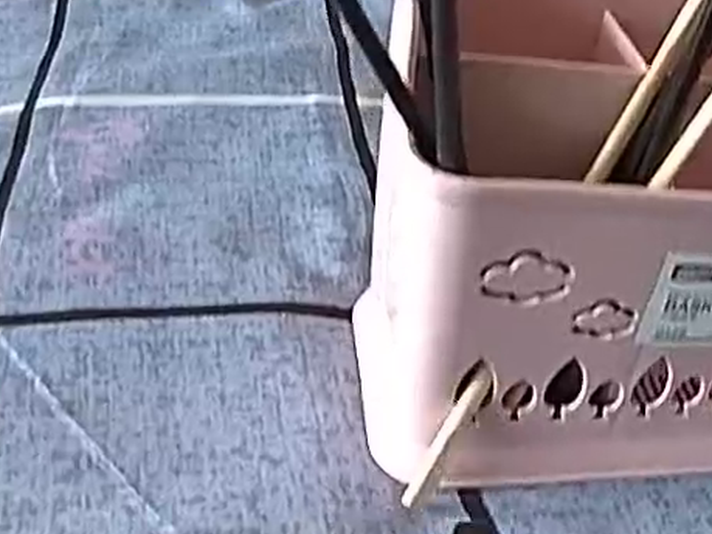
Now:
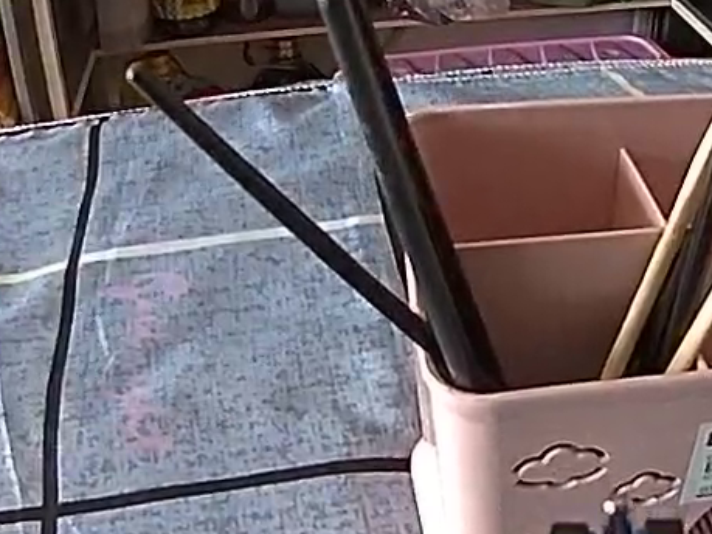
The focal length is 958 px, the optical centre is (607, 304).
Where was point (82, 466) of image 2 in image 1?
[19, 282]
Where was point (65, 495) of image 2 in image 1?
out of view
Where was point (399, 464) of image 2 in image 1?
[341, 313]
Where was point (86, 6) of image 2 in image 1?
out of view
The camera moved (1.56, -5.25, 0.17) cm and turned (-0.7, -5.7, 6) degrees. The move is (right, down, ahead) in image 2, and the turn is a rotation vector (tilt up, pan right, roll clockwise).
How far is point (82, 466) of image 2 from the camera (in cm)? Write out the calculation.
In image 1: (19, 282)
Lens distortion: too large to triangulate
Estimated depth ≈ 32.1 cm
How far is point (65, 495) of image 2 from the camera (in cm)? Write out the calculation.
In image 1: out of view, so can't triangulate
Estimated depth ≈ 31.1 cm
